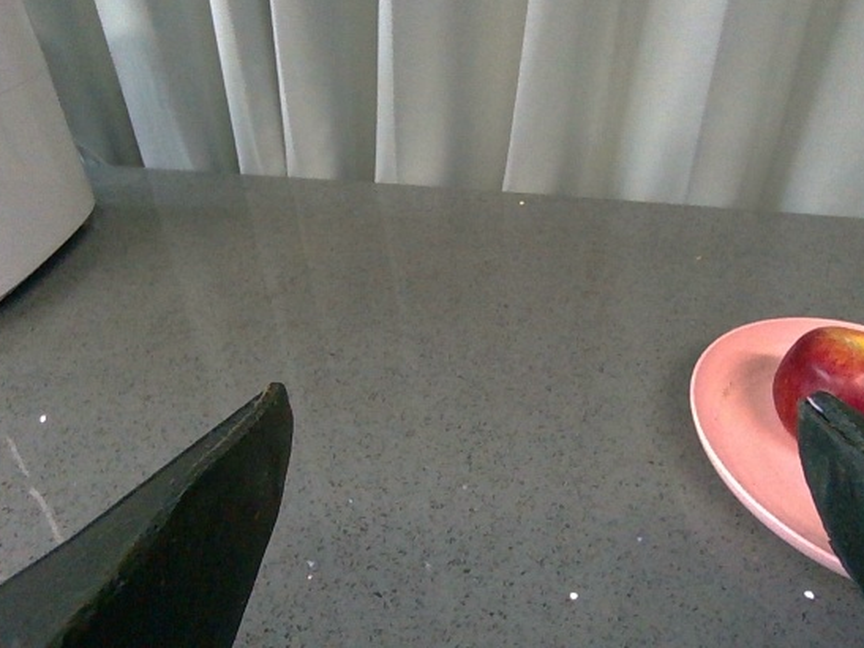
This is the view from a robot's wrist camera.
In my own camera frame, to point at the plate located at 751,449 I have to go down.
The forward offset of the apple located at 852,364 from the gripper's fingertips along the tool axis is 223mm.
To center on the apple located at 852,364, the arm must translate right.
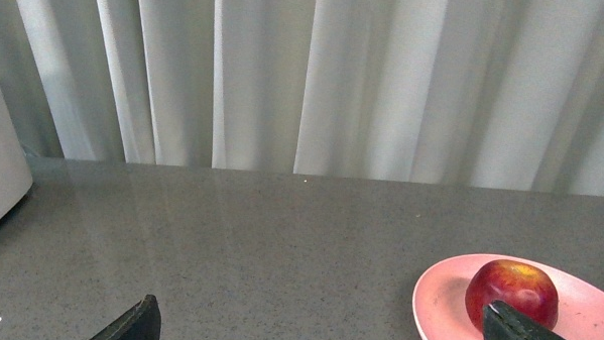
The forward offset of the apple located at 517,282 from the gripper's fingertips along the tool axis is 223mm.
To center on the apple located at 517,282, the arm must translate right.
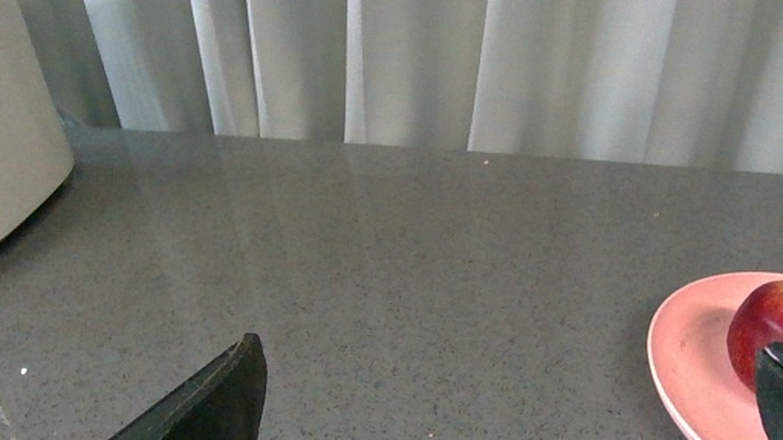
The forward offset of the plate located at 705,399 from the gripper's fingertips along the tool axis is 217mm.
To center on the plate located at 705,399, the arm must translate right.
